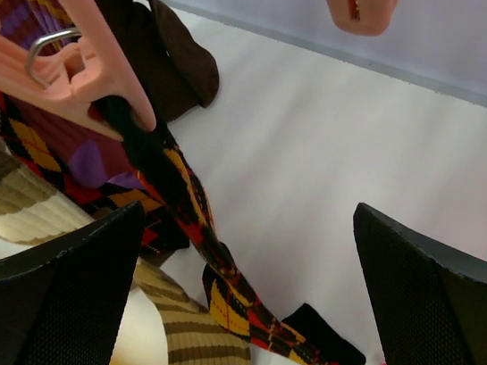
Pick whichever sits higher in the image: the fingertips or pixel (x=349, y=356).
the fingertips
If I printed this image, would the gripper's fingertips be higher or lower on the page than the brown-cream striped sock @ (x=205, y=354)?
higher
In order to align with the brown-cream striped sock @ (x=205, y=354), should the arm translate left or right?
left
